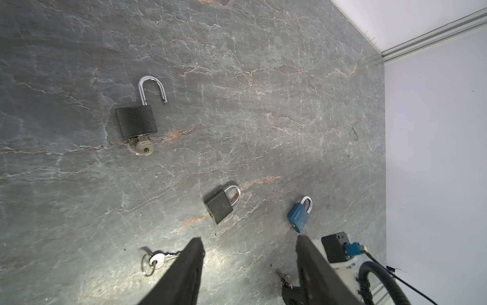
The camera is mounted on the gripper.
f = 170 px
Which appears later when sweeping across the photo from left to right, the blue padlock @ (298, 217) or the small dark padlock @ (219, 206)?
the blue padlock
With the origin at the blue padlock @ (298, 217) and x increasing to the right in the image, is the small dark padlock @ (219, 206)'s x coordinate negative or positive?
negative
